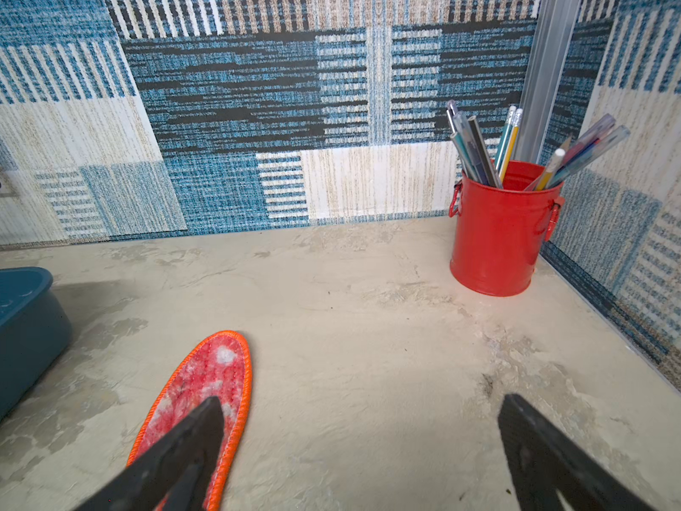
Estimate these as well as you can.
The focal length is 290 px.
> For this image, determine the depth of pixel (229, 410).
229 millimeters
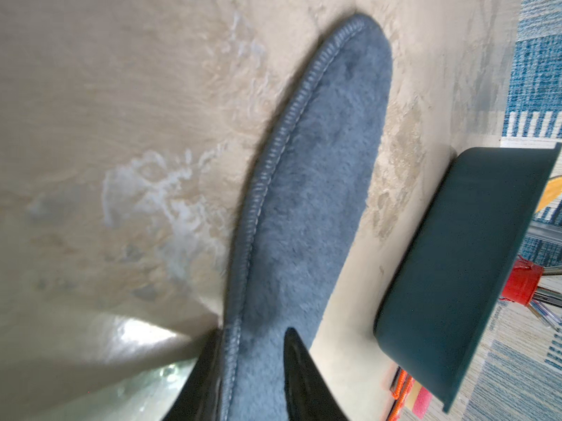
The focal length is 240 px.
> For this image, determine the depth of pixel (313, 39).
82 millimeters
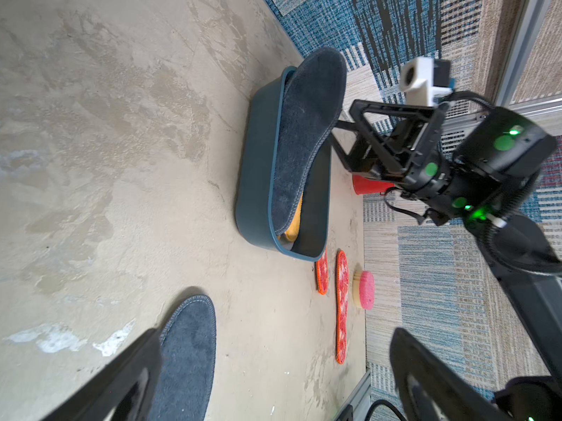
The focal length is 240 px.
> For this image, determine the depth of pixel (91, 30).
178 millimeters
